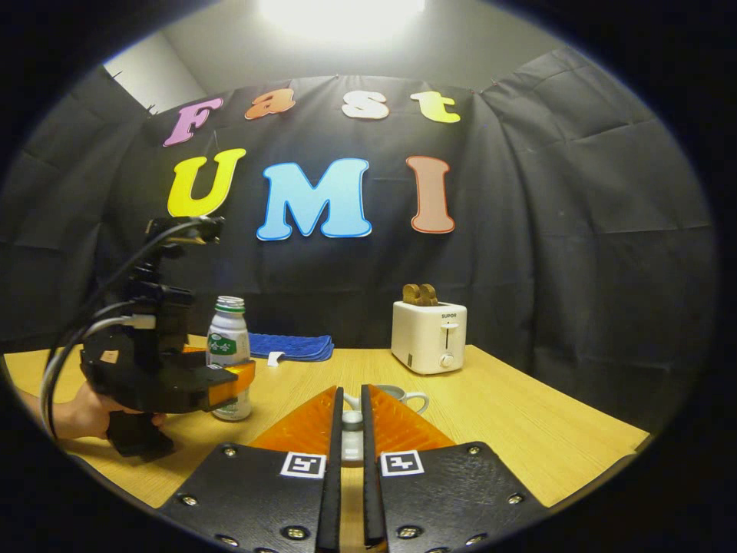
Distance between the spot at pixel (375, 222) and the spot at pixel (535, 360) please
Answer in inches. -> around 26.6 inches
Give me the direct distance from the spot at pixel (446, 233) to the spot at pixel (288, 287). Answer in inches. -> around 21.0 inches
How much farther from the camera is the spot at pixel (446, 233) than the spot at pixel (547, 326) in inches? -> around 8.5 inches
